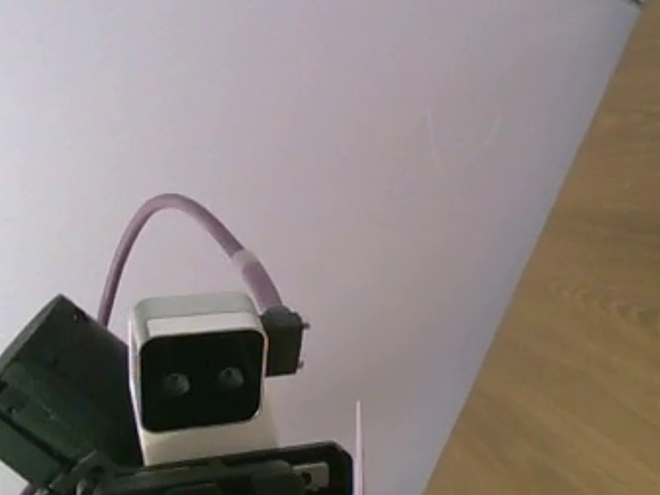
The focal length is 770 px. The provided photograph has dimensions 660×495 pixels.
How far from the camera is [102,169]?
26.86 inches

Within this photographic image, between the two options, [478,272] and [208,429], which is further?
[478,272]

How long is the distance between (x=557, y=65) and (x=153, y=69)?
38.0 centimetres

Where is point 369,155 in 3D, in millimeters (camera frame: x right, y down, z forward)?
(37, -85, 731)

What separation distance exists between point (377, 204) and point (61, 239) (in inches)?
11.27

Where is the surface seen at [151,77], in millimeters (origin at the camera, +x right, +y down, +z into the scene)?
(-153, -145, 684)

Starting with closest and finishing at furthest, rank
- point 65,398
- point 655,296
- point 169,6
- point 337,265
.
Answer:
point 65,398 → point 655,296 → point 169,6 → point 337,265

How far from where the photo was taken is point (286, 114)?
2.336 feet

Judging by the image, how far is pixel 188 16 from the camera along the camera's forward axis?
685 mm

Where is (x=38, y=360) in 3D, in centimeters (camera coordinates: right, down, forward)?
(-11.9, 4.7, 31.4)

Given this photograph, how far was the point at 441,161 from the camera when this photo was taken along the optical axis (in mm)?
745

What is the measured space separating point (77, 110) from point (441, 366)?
16.30 inches

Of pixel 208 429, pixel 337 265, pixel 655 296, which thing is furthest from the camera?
pixel 337 265

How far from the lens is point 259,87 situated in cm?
70.4

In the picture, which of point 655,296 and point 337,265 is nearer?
point 655,296

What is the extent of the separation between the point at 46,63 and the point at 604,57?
0.52 metres

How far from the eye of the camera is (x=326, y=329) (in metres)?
0.74

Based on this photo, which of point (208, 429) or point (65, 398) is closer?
point (208, 429)

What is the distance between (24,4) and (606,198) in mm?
508

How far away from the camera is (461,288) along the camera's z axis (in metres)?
0.76

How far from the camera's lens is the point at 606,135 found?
69.3cm

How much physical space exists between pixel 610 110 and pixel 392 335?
0.29 meters

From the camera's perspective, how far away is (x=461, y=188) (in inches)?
29.59
